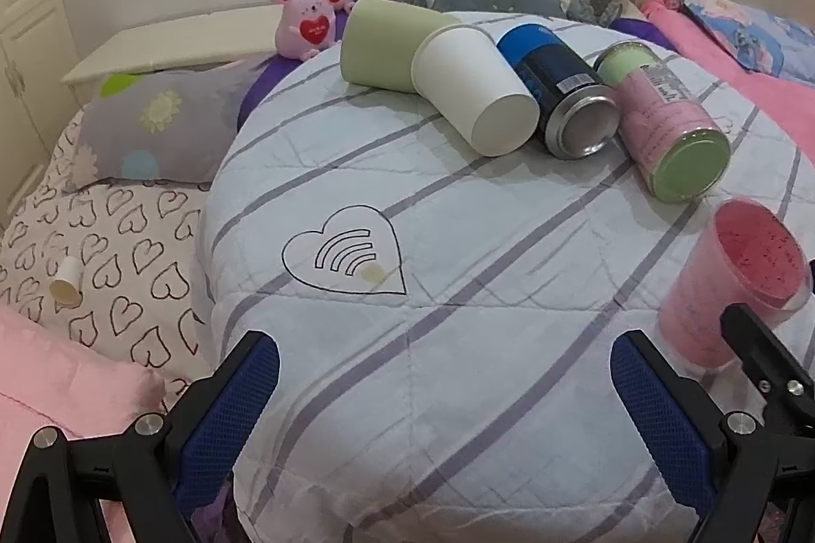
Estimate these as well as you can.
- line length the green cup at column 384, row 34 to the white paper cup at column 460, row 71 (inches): 3.0
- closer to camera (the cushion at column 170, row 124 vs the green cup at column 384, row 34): green cup
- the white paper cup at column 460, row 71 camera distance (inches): 10.7
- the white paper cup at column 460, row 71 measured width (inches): 2.3
